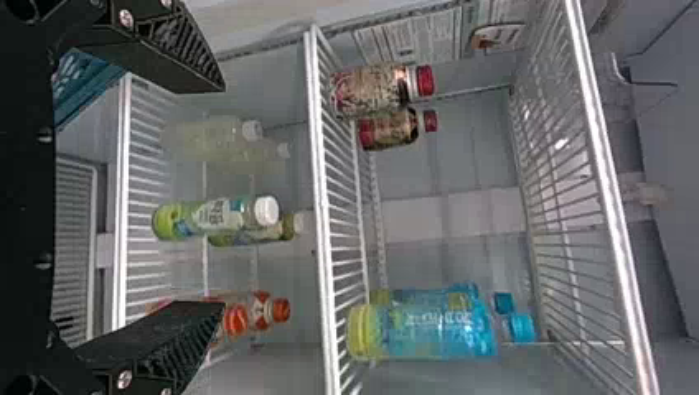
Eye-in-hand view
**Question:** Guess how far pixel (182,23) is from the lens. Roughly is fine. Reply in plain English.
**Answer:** 13 cm from the camera.

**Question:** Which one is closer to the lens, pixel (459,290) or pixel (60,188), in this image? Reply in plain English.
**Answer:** Pixel (459,290), by the look of it.

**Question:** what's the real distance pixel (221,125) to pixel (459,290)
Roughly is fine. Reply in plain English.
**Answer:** Best guess: 42 cm.

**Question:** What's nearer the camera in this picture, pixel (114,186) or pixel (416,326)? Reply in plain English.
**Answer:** That would be pixel (416,326).

